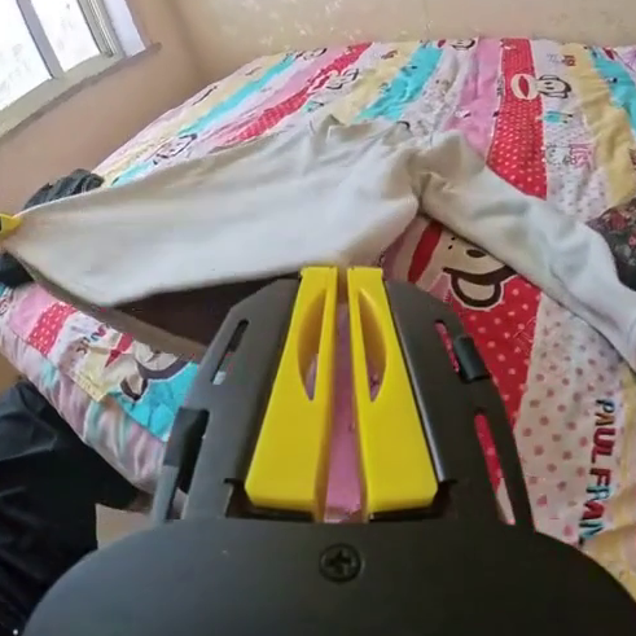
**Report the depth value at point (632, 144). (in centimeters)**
51 cm

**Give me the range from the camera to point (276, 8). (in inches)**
51 in

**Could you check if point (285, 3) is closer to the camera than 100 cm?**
no

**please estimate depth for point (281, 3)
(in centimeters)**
128 cm

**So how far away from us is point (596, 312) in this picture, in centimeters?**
31 cm

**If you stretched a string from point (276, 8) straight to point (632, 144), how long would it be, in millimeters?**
1595 mm

